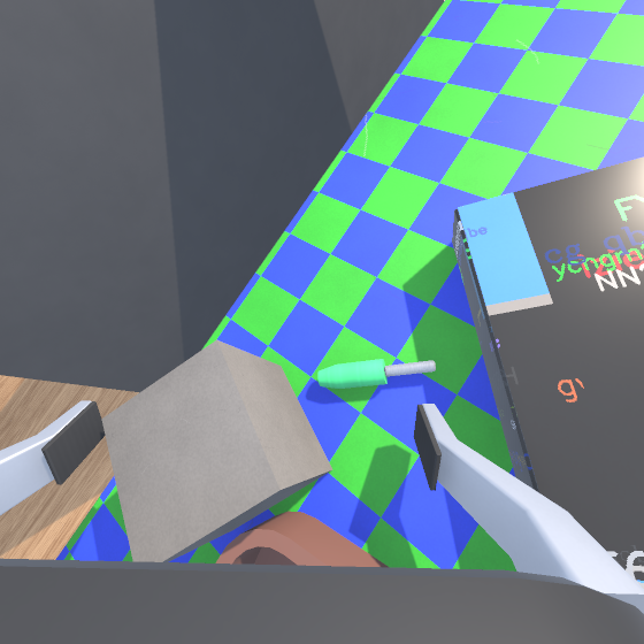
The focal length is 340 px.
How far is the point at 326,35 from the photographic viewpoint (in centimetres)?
49.1

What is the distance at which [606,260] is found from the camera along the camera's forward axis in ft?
0.32

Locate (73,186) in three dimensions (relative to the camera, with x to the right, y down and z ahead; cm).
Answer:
(-25.1, -13.6, 33.9)

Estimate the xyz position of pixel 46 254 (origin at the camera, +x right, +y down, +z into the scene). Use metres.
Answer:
(-0.287, -0.070, 0.350)

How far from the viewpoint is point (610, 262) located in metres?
0.10

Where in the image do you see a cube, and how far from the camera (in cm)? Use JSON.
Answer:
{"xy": [208, 451], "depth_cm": 9.2}

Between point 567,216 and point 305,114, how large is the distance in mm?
533

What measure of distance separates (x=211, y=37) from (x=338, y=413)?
44.5cm

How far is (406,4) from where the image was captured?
0.59m

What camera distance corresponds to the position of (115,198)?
375mm

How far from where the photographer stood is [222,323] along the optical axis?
0.16 meters

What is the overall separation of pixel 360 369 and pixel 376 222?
0.07 m

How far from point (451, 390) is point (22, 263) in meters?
0.42

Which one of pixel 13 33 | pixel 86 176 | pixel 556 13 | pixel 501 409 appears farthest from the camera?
pixel 86 176

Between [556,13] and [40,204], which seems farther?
[40,204]

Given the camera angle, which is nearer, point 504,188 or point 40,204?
point 504,188

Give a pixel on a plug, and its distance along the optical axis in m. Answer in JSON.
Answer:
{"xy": [368, 373], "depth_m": 0.122}

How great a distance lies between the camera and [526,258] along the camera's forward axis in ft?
0.34

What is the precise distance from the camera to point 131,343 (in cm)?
48.6
